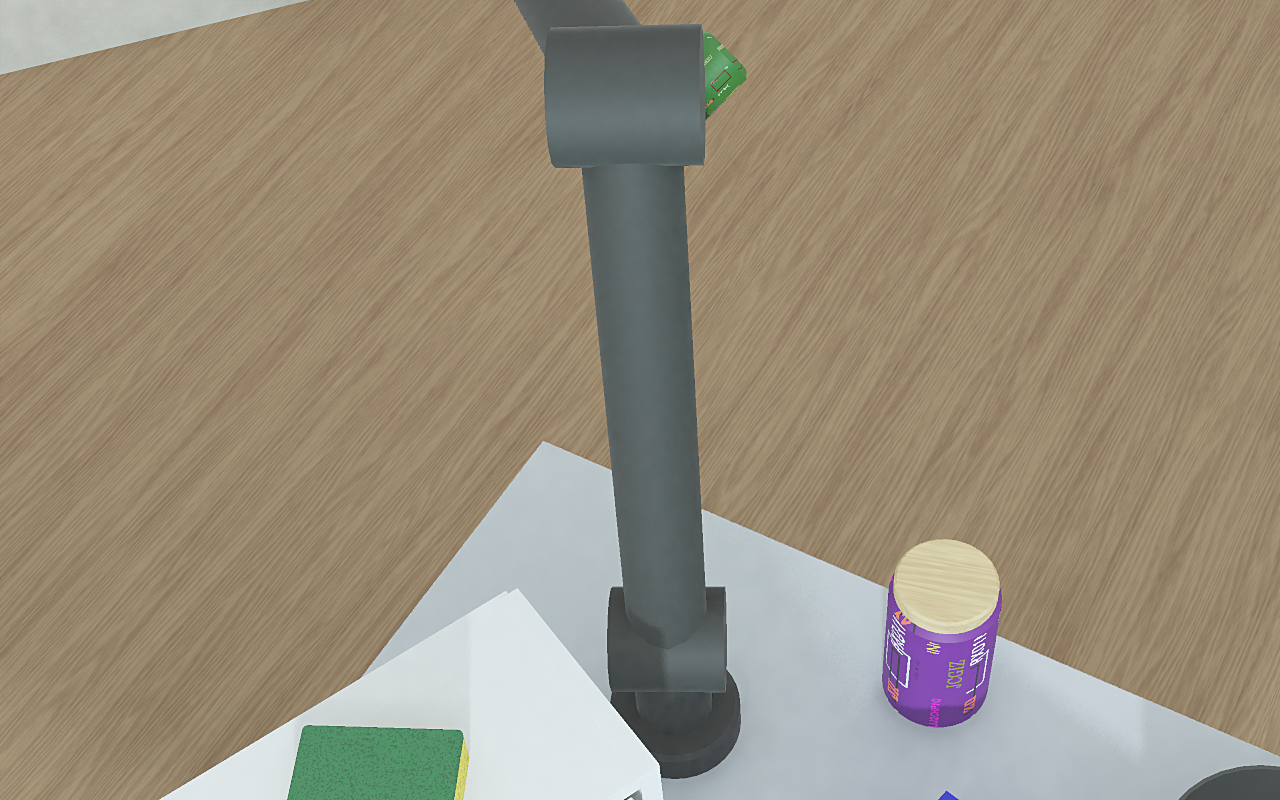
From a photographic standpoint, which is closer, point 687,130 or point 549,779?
point 687,130

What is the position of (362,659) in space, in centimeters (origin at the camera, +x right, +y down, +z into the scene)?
(-38.9, 36.4, 249.8)

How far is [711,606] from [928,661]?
0.176 meters

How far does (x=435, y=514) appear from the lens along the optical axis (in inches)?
104.45

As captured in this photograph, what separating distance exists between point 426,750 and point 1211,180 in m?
2.220

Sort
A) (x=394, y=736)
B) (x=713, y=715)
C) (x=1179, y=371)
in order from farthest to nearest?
(x=1179, y=371), (x=713, y=715), (x=394, y=736)

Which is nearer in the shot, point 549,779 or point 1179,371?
point 549,779

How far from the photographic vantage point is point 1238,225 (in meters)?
2.926

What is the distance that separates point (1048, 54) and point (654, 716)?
7.098ft

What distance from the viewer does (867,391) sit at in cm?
275.1

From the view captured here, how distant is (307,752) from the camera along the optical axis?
1169 millimetres

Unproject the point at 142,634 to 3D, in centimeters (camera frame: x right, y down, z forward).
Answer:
(-71.1, 33.5, 254.9)

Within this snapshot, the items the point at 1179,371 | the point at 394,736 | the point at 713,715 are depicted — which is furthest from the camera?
the point at 1179,371

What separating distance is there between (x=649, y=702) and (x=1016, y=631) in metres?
1.197

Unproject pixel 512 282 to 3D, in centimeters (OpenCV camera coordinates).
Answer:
(-21.1, -19.4, 295.1)

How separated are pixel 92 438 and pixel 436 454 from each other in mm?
551

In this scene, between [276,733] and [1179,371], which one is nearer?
[276,733]

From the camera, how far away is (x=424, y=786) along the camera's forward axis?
1147 mm

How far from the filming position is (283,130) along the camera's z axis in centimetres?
323.5

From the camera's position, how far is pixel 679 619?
1296 mm

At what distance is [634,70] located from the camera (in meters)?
0.985

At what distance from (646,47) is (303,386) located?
192.8cm

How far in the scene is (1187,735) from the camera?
141.6cm
